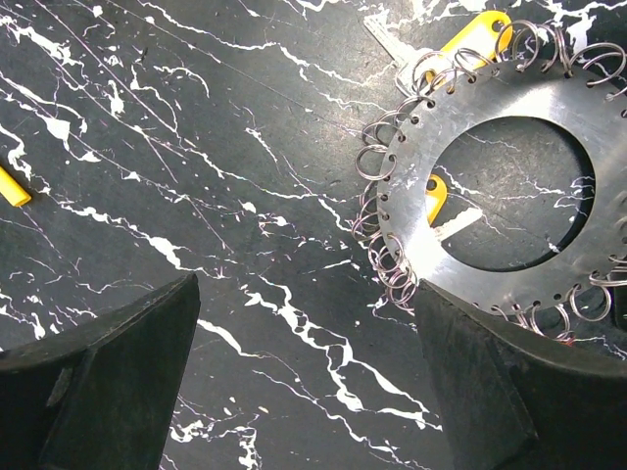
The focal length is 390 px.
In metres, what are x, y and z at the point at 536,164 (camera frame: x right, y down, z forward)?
(0.126, -0.040, 0.208)

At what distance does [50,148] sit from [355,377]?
0.261m

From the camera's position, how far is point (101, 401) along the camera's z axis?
8.0cm

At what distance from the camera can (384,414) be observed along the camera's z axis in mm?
259

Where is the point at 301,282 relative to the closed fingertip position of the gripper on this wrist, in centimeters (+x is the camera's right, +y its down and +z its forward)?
(-0.1, 1.0, 10.0)

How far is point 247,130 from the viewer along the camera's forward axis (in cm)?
23.4

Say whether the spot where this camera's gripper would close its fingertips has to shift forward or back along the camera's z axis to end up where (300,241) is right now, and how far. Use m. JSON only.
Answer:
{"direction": "forward", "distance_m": 0.094}

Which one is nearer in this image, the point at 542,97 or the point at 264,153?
the point at 542,97

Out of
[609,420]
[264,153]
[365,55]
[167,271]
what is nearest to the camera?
[609,420]

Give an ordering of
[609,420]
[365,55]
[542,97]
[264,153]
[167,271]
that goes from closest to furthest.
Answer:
[609,420] → [542,97] → [365,55] → [264,153] → [167,271]

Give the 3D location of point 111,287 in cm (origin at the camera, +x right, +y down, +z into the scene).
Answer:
(-14.2, 3.6, 27.8)

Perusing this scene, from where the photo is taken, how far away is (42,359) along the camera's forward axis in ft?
0.222

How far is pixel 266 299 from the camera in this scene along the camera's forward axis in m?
0.256

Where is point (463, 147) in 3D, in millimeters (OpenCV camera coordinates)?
(88, -50, 213)

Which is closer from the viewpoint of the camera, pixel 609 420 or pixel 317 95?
pixel 609 420

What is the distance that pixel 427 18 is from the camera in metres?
0.202

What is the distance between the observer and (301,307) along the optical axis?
0.253m

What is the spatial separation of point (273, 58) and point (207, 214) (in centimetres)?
10.4

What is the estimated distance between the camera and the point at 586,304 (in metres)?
0.219

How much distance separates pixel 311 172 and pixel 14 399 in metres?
0.192

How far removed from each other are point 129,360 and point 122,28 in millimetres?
225

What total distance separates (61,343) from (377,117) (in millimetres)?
189

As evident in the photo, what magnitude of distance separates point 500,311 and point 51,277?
0.313 meters

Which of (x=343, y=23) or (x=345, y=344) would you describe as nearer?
(x=343, y=23)

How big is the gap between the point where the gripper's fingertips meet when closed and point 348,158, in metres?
0.104

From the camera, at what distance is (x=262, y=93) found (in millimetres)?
227

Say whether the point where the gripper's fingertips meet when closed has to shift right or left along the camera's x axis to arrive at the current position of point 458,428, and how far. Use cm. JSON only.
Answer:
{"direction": "right", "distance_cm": 4.3}
